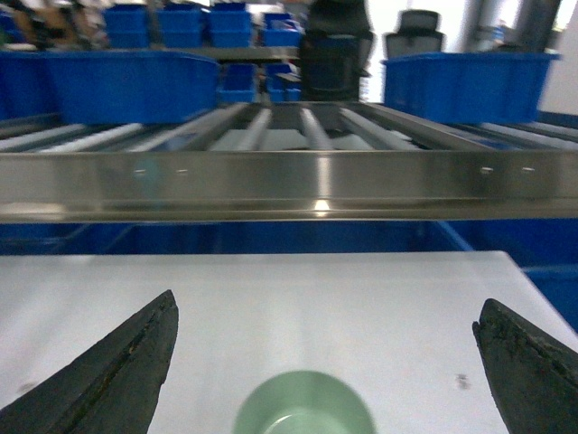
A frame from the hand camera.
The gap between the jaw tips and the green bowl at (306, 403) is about 29.5 centimeters.
